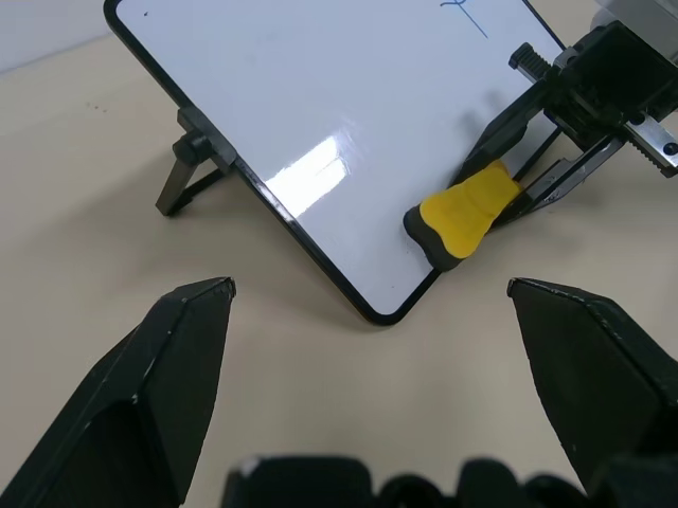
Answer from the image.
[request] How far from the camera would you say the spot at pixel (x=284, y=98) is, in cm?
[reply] 19 centimetres
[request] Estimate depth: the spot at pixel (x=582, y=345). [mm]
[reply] 74 millimetres
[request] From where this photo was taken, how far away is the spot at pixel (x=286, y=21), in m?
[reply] 0.20 metres
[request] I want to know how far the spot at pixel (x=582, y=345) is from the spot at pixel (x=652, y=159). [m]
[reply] 0.17 metres
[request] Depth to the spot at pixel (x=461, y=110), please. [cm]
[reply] 24 centimetres
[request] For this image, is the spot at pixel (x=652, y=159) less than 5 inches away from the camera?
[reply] No
